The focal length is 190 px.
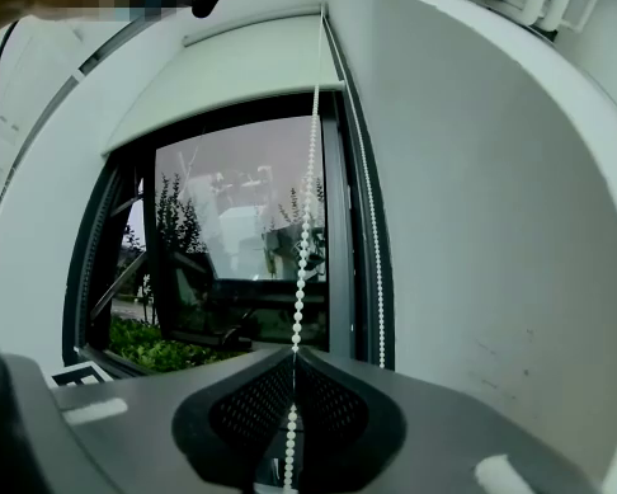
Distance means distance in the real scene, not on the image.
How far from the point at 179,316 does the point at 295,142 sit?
734 millimetres

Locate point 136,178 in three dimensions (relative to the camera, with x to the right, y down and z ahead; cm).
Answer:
(-60.1, -25.2, 52.0)

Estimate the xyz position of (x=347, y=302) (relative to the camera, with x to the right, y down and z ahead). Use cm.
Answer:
(5.6, 7.9, 26.5)

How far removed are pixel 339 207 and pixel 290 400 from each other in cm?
27.4

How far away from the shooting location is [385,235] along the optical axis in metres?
0.25

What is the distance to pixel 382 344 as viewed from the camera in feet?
0.69

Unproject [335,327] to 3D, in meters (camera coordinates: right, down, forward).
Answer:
(0.039, 0.112, 0.254)

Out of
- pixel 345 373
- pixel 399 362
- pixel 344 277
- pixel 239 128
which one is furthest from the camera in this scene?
pixel 239 128

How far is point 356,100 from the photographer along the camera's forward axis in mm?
341

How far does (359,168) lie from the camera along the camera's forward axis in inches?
11.37

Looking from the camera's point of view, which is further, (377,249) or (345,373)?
(377,249)

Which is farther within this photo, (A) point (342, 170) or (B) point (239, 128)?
(B) point (239, 128)

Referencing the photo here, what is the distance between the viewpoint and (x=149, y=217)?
55.9 centimetres

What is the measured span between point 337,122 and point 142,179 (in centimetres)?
67.9

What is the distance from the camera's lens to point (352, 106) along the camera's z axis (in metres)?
0.34

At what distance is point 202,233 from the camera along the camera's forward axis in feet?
1.91

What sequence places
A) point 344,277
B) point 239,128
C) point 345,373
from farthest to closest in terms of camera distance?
point 239,128, point 344,277, point 345,373

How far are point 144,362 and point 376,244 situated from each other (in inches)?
35.52

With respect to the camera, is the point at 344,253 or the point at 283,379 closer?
the point at 283,379

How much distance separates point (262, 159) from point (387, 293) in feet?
1.69

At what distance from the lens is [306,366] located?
0.09m

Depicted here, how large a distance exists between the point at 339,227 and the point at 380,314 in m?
0.14

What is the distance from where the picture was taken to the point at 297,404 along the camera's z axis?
0.09 meters
